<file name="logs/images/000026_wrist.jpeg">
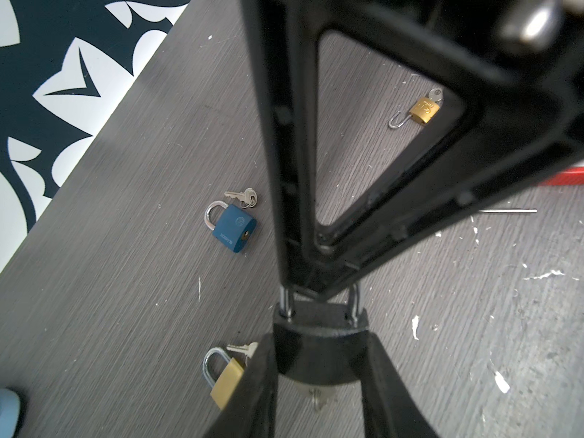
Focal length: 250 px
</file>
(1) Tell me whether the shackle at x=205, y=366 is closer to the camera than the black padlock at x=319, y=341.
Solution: no
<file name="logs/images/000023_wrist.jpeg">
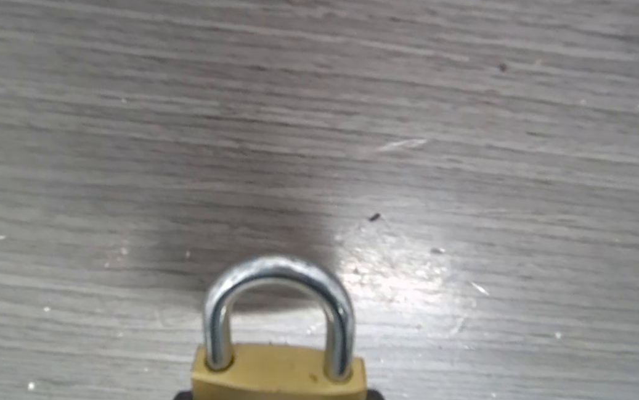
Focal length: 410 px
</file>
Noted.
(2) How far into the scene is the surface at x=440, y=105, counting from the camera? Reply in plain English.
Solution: Maybe 99 millimeters.
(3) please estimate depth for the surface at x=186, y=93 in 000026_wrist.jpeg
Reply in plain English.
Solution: About 382 millimeters.
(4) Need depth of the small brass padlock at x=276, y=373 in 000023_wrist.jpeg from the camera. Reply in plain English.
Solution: It's 85 millimeters away.
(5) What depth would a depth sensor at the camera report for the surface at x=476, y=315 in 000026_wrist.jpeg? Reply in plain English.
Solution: Depth: 173 millimeters.
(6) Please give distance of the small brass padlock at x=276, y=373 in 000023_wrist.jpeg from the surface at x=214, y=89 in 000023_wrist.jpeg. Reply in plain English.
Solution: My estimate is 58 millimeters.
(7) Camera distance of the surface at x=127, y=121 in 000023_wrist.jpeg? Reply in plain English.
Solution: That's 90 millimeters.
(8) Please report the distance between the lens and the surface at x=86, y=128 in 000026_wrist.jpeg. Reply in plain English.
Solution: I'd estimate 463 millimeters.
